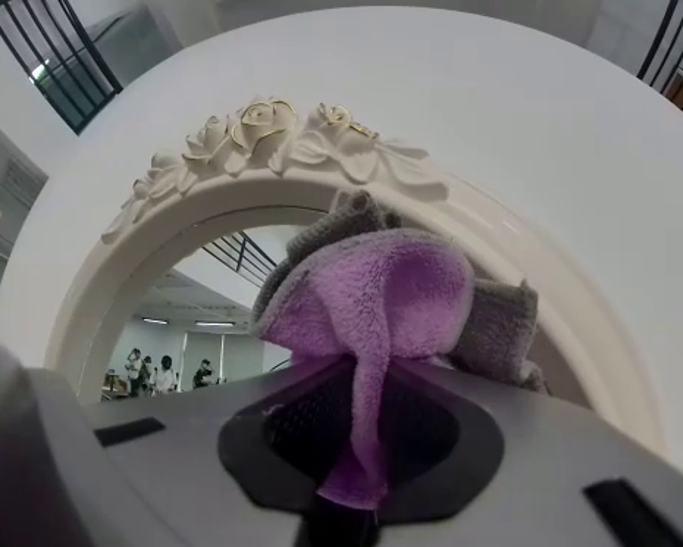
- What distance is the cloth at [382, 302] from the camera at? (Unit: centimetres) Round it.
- Approximately 9 centimetres.
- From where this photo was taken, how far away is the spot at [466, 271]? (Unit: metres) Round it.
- Around 0.09 metres.
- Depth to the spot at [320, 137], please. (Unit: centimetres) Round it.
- About 13 centimetres.
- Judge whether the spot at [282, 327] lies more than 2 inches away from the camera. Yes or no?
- Yes
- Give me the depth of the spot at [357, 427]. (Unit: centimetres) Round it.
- Estimated at 10 centimetres.
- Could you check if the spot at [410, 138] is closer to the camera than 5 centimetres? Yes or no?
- No
